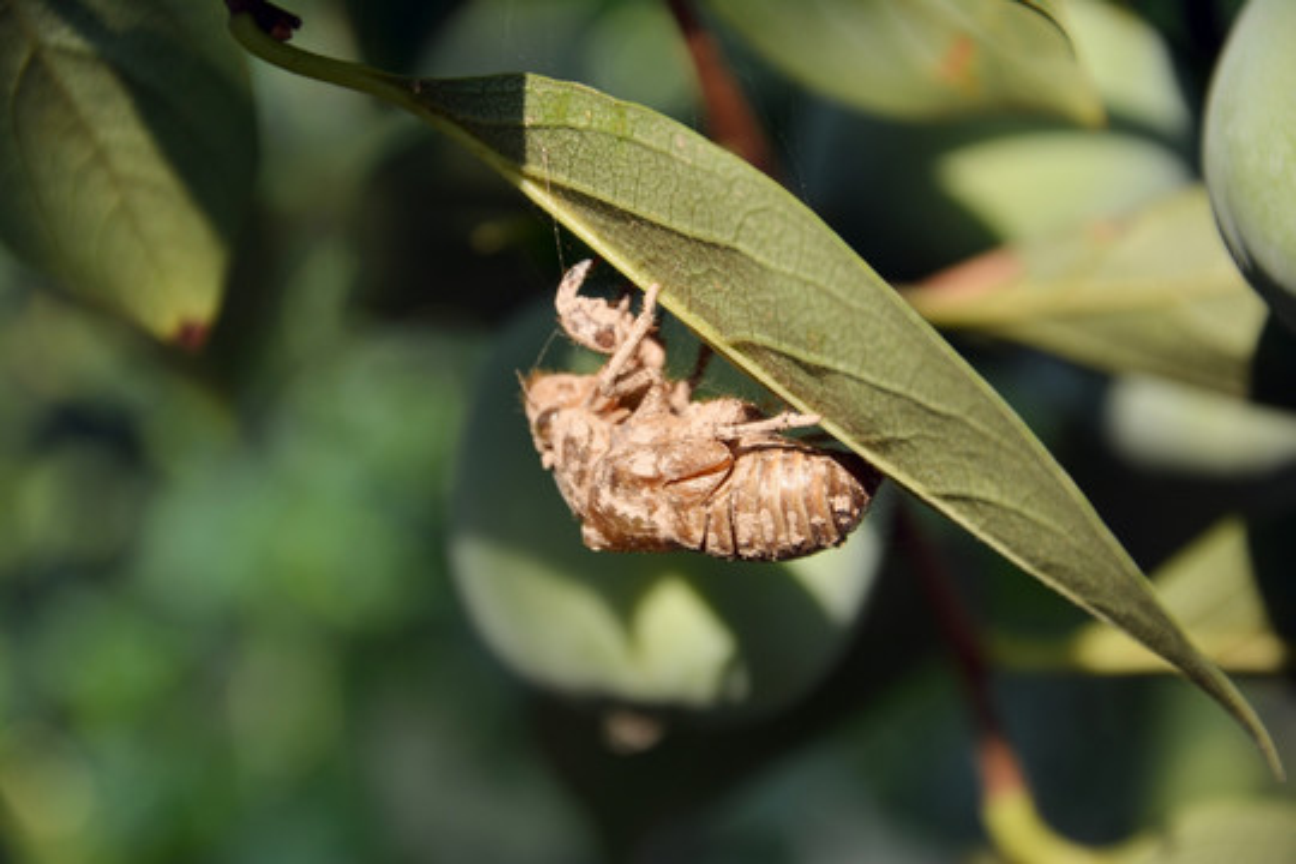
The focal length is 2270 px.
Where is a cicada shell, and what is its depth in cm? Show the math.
Position in the image: (682, 454)
Edge pixels: (534, 375), (843, 538)
Span in pixels = sqrt((843 - 534)^2 + (538 - 375)^2) = 349 px
True span ≈ 2.5 cm
Depth = focal length * true span / span in pixels = 2270 * 2.5 / 349 = 16.3 cm
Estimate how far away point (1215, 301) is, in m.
0.178
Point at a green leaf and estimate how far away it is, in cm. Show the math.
Position in the image: (788, 318)
Edge pixels: (241, 15), (1278, 764)
Span in pixels = sqrt((1278 - 241)^2 + (764 - 15)^2) = 1279 px
True span ≈ 7.5 cm
Depth = focal length * true span / span in pixels = 2270 * 7.5 / 1279 = 13.3 cm
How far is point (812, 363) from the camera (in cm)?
13.2
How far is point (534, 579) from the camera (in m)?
0.181
